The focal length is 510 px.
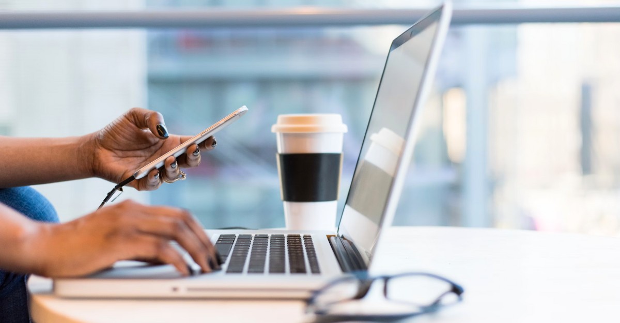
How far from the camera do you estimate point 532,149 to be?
220 cm

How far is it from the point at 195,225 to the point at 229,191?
204 centimetres

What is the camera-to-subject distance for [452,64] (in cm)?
231

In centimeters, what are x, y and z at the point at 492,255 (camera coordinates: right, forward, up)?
(21, 59, -11)

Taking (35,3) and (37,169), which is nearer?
(37,169)

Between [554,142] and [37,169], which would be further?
[554,142]

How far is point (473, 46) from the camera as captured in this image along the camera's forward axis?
2219 mm

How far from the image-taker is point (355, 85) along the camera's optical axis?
241 centimetres

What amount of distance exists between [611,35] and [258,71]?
1540 mm

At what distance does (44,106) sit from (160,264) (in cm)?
189

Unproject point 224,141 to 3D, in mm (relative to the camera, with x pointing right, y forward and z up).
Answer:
(-389, 2322, 89)

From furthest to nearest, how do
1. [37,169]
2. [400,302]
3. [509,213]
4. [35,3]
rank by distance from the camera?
[509,213] → [35,3] → [37,169] → [400,302]

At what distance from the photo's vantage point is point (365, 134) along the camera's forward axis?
73 cm

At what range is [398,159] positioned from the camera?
16.3 inches

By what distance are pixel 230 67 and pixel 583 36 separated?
1.55m

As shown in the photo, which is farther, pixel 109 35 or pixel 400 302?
pixel 109 35

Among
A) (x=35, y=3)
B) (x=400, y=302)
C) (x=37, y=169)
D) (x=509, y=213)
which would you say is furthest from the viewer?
(x=509, y=213)

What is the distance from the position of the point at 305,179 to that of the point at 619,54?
198 centimetres

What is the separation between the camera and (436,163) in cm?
238

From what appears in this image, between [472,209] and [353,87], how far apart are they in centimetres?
79

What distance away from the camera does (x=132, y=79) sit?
86.7 inches

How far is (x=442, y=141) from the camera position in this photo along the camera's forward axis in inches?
92.5

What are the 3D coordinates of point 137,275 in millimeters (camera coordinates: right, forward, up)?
(-134, 396, -89)
